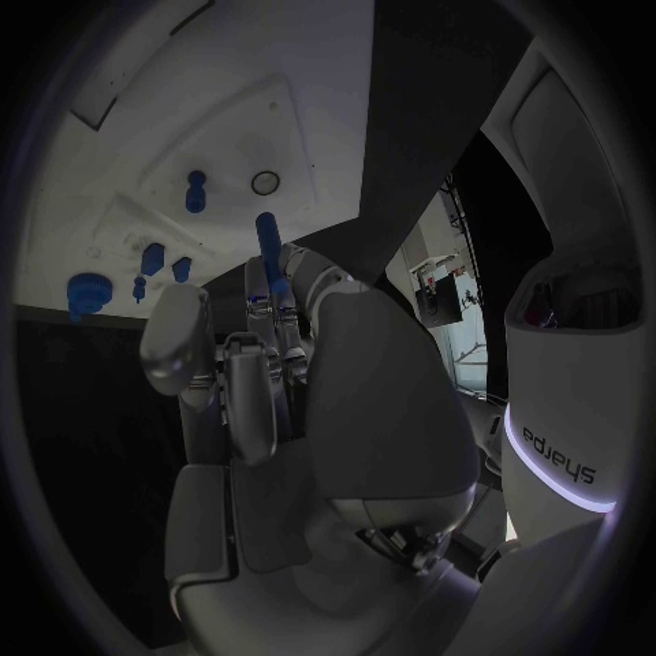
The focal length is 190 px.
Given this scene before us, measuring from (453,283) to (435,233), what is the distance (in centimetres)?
36.6

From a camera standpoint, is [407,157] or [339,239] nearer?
[407,157]

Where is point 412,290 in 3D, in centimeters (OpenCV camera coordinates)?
(75.6, -26.0, 144.7)

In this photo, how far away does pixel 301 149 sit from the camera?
0.103 m

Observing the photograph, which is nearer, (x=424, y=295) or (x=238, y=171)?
(x=238, y=171)

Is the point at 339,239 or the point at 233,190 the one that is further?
the point at 339,239

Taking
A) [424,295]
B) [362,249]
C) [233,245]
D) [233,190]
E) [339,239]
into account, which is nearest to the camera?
[233,190]

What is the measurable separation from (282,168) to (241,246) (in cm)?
9.6

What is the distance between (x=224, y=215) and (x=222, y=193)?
23mm

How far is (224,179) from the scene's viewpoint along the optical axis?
9.9 cm

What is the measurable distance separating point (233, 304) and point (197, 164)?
11.54 inches

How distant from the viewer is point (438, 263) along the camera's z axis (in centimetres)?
141.1

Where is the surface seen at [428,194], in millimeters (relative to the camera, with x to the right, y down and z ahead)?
(135, -138, 191)

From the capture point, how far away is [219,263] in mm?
196

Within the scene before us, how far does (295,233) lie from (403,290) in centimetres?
140.5

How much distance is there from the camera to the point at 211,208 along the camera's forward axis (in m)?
0.116

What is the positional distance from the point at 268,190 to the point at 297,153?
0.109ft

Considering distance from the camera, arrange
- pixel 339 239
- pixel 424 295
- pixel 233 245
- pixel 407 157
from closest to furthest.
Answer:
1. pixel 407 157
2. pixel 233 245
3. pixel 339 239
4. pixel 424 295

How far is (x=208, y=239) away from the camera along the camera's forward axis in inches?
5.85

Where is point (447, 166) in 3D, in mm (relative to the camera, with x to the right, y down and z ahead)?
(136, -142, 144)

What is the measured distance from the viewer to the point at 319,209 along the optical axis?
0.573ft

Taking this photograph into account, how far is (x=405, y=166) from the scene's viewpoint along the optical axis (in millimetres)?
140

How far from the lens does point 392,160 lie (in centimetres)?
13.3
